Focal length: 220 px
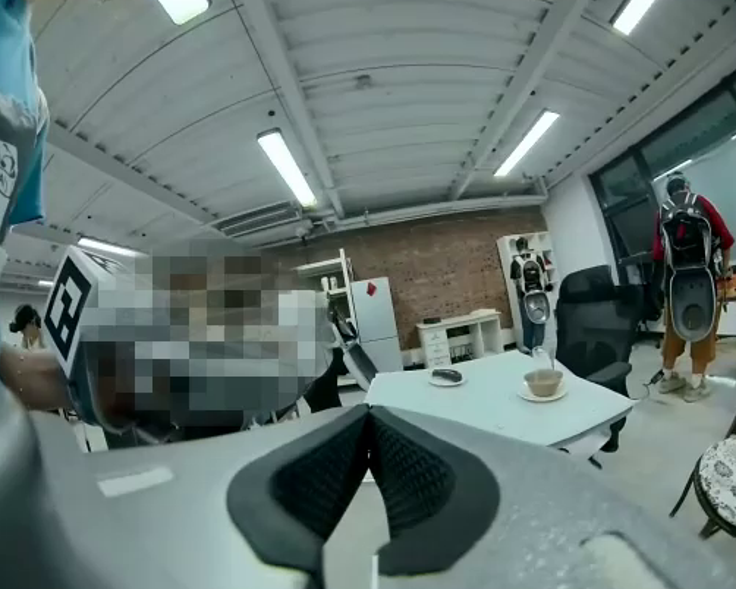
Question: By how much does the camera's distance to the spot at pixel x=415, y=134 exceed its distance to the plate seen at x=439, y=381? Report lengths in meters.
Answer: 1.29

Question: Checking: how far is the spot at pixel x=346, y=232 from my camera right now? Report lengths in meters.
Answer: 3.70

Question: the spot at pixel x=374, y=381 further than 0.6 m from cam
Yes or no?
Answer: yes

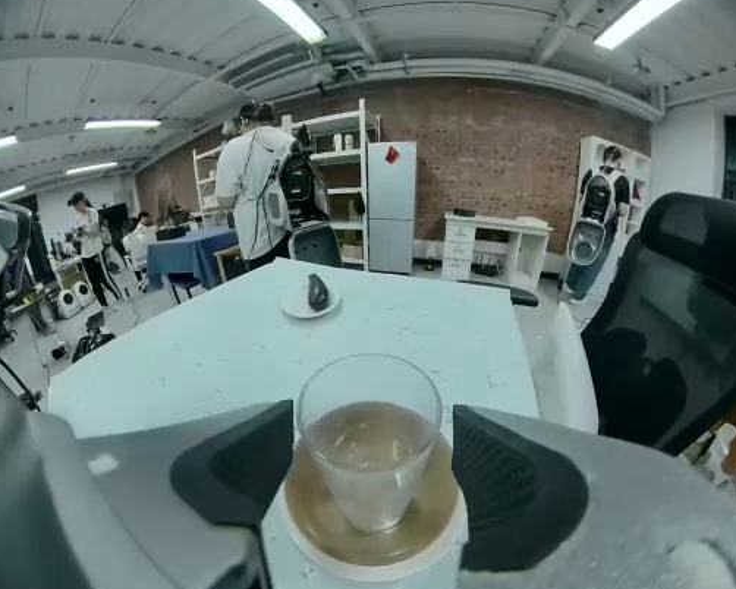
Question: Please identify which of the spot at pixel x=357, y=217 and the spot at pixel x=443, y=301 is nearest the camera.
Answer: spot at pixel x=443, y=301

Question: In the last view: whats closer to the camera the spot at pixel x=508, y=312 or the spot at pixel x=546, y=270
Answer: spot at pixel x=508, y=312

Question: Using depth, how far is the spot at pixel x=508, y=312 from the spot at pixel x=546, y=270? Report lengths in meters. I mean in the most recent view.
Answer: 2.99

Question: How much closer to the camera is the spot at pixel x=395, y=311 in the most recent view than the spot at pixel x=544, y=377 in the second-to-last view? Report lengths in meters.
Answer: 0.08

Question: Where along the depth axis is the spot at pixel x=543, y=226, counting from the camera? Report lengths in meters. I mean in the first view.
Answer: 3.47

